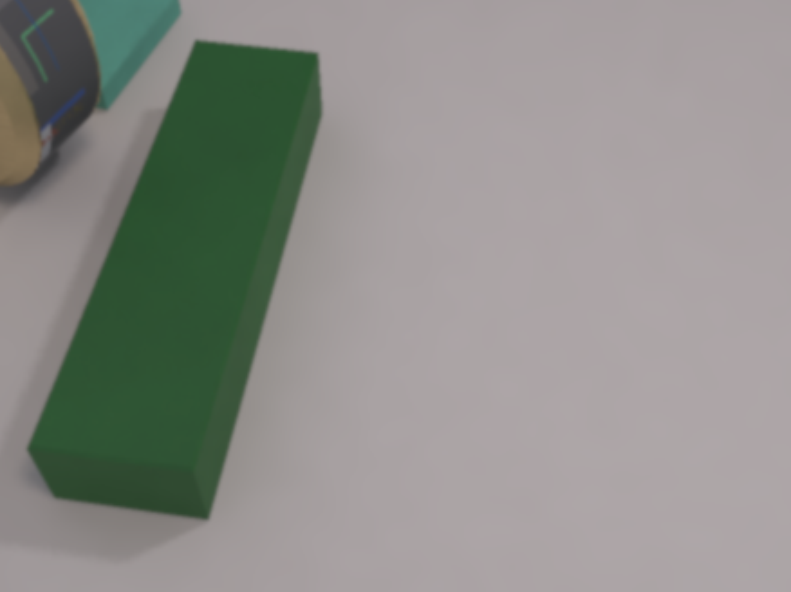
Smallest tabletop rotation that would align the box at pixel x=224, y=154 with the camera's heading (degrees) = 8
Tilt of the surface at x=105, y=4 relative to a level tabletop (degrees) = 0
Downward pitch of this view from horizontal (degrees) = 52
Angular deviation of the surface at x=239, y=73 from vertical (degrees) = 90
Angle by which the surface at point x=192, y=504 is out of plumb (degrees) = 0
